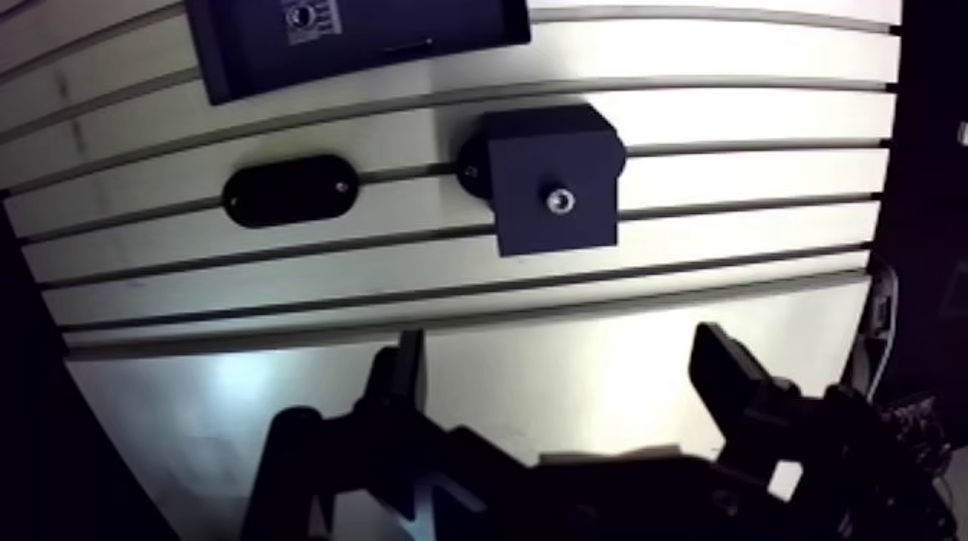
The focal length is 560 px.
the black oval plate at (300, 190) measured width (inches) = 1.7
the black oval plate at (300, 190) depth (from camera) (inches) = 14.6
